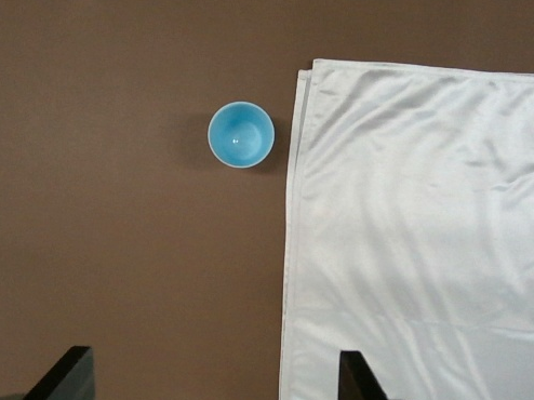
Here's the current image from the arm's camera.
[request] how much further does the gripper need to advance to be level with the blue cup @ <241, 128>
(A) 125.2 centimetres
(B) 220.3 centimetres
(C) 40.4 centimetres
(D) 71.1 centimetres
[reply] (C)
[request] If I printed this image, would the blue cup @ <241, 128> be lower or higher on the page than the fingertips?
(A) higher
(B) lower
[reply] (A)
